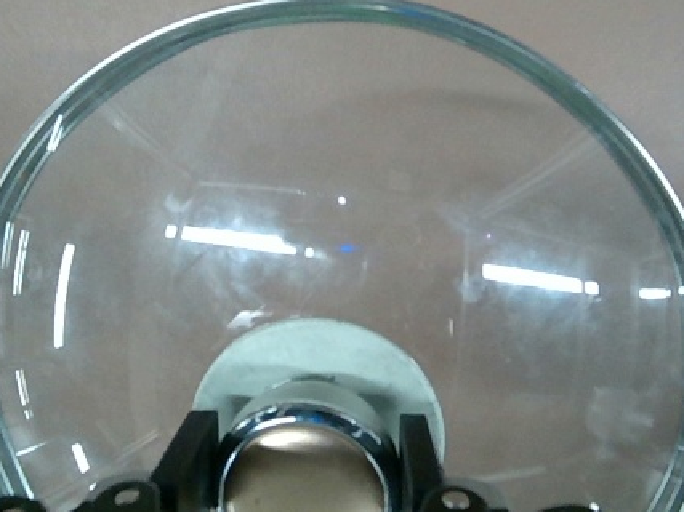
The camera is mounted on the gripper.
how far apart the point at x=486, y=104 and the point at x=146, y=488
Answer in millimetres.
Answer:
Roughly 287 mm in a straight line.
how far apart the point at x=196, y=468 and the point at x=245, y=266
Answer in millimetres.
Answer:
Roughly 195 mm in a straight line.
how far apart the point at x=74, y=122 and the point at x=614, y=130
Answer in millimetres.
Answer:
Roughly 173 mm in a straight line.
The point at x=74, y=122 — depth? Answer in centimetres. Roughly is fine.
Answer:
About 20 cm.
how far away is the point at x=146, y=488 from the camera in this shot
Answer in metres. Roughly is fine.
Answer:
I'd say 0.12 m.
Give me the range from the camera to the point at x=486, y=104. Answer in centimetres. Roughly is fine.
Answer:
It's about 35 cm away.
